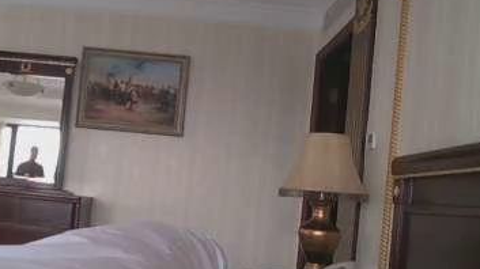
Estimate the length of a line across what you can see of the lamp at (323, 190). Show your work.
Actual size ≈ 55.7 cm
Opposite edges: (300, 240), (348, 138)
Size in the image = √((348 - 300)² + (240 - 138)²) = 113 px
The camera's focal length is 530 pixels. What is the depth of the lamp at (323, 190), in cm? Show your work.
Distance from the camera = focal length × actual size / size in the image = 530 × 55.7 / 113 = 261.2 cm
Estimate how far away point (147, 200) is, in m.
3.96
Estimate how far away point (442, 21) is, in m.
2.05
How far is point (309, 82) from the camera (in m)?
3.99
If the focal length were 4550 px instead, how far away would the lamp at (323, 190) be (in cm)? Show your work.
Distance from the camera = focal length × actual size / size in the image = 4550 × 55.7 / 113 = 2242.8 cm
